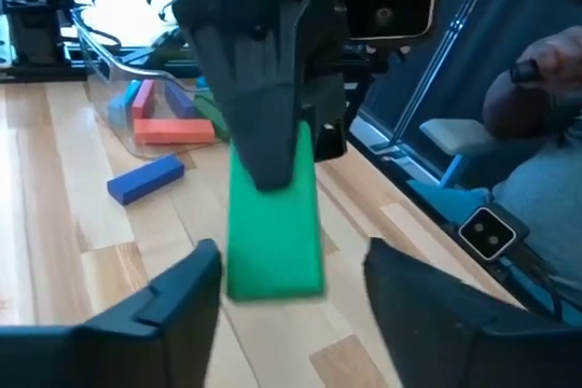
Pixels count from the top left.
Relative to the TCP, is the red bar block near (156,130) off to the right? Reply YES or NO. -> NO
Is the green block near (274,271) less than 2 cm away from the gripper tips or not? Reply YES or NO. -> YES
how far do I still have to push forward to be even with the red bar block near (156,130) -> Around 30 cm
